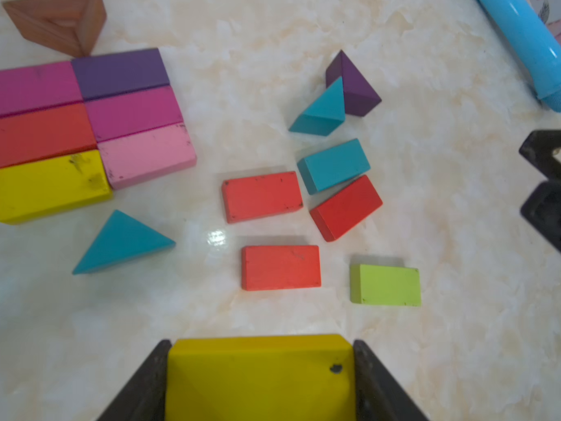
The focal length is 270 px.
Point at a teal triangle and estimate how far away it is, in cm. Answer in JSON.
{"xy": [125, 240], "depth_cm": 16.3}
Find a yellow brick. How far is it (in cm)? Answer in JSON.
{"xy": [46, 187], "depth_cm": 16.9}
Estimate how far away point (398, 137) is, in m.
0.284
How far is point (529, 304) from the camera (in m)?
0.290
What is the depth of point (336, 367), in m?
0.083
